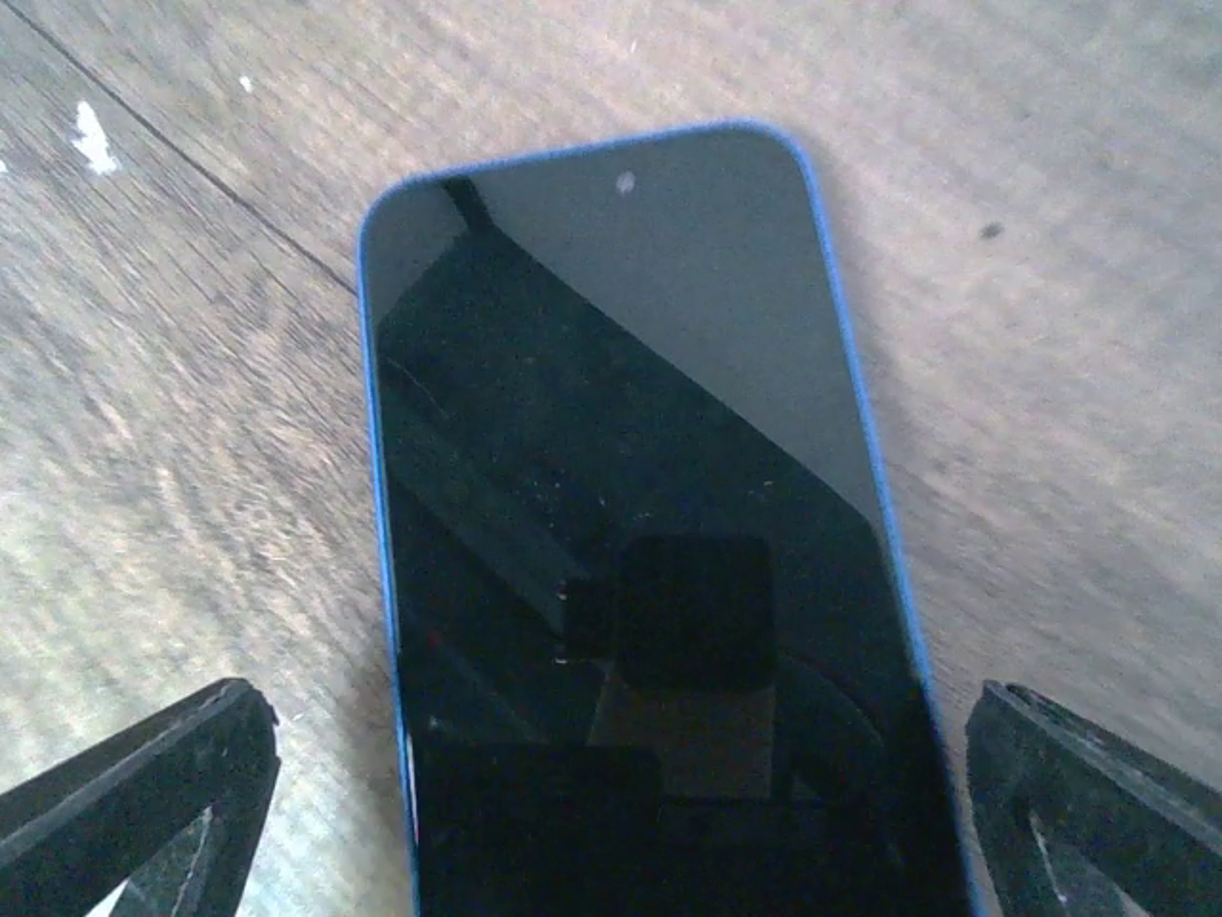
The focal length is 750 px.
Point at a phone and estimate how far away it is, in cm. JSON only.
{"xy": [659, 663], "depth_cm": 10.0}
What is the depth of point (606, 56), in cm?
13.3
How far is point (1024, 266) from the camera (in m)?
0.120
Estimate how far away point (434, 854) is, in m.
0.096
